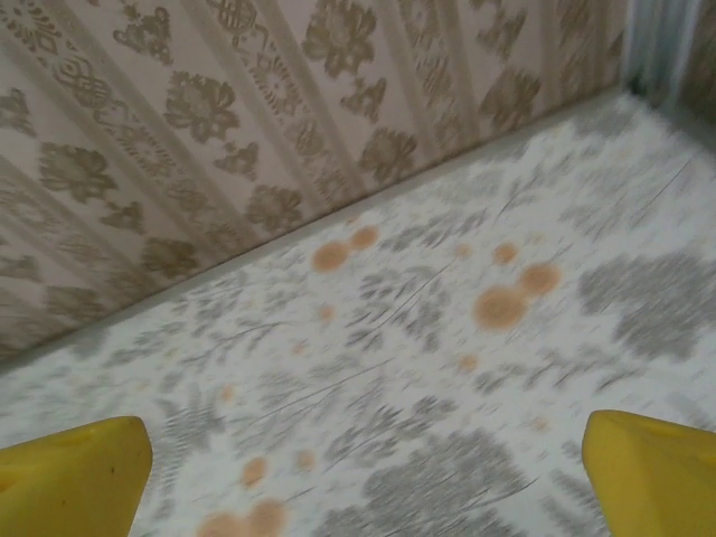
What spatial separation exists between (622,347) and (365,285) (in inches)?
8.49

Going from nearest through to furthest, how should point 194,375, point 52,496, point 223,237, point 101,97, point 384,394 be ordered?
1. point 52,496
2. point 384,394
3. point 101,97
4. point 194,375
5. point 223,237

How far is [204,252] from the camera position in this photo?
0.523 metres

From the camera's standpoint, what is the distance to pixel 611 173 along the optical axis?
39.1 centimetres

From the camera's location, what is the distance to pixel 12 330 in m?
0.548

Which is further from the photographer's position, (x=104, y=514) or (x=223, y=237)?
(x=223, y=237)

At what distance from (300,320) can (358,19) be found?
0.902 feet

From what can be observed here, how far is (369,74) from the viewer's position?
41.2 centimetres

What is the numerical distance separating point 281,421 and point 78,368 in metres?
0.287

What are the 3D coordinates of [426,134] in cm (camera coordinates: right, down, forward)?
(7.1, -14.5, 47.3)

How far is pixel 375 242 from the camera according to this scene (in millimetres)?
445

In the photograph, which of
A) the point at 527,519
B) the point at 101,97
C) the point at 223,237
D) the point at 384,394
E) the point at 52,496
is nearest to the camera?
the point at 52,496

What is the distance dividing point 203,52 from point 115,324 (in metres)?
0.332

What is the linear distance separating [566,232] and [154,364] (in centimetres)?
42.2

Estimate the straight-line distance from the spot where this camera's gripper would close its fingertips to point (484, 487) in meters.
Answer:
0.233

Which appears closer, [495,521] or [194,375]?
[495,521]

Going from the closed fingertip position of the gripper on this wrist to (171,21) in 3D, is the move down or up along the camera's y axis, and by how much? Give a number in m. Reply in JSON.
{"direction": "up", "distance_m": 0.233}

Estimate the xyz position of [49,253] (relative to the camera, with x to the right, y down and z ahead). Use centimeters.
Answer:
(-34.4, -1.6, 47.7)

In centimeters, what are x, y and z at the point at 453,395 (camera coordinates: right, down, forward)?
(6.9, 9.5, 32.7)

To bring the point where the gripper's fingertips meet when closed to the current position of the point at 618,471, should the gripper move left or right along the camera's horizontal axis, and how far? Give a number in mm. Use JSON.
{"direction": "right", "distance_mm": 48}

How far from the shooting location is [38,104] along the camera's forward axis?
14.53 inches

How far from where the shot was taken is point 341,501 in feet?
1.018

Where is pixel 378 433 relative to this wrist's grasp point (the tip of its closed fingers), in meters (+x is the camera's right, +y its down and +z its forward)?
(0.012, 0.089, 0.237)

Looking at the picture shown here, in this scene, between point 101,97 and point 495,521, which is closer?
point 495,521

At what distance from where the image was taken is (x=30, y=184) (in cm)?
41.7

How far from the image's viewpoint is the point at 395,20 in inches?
15.04

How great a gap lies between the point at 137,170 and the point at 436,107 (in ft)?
1.016
